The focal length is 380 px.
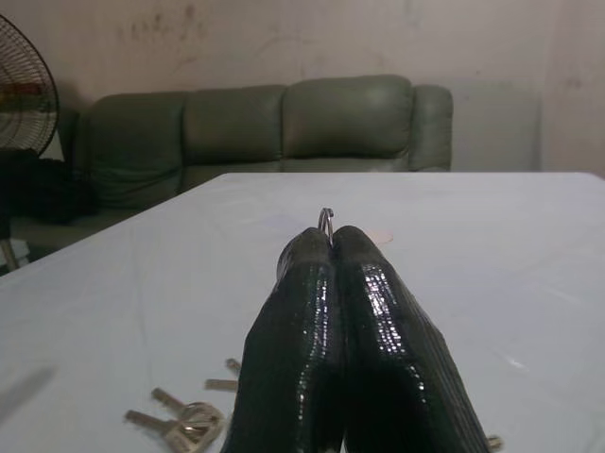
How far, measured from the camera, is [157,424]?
0.211 metres

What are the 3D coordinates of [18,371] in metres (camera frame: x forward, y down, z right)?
(0.263, 0.104, -0.193)

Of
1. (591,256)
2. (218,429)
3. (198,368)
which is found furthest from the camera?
(591,256)

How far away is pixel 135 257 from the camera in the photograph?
1.466 feet

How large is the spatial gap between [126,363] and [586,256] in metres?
0.432

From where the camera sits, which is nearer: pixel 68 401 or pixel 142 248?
pixel 68 401

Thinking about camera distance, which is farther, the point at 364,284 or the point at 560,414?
the point at 560,414

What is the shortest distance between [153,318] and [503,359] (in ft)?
0.861

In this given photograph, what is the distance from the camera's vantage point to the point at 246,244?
0.463 m

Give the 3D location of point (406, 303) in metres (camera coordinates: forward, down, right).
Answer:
(0.066, 0.014, 0.018)

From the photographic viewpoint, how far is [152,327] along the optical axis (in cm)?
30.7

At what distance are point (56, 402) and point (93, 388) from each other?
0.065 ft

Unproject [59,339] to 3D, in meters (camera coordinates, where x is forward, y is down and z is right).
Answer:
(0.296, 0.092, -0.186)

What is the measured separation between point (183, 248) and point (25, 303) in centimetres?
16.3

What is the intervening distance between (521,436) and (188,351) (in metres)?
0.208

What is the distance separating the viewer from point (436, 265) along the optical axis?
15.18 inches

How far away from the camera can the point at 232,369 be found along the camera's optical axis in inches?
9.98

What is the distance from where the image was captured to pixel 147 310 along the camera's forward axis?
33.0cm

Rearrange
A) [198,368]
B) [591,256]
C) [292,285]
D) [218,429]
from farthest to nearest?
1. [591,256]
2. [198,368]
3. [218,429]
4. [292,285]

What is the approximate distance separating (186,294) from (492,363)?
25.3 centimetres

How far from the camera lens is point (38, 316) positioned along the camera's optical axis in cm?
32.9

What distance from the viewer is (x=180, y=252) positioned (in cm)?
45.2

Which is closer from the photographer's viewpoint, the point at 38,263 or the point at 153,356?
the point at 153,356
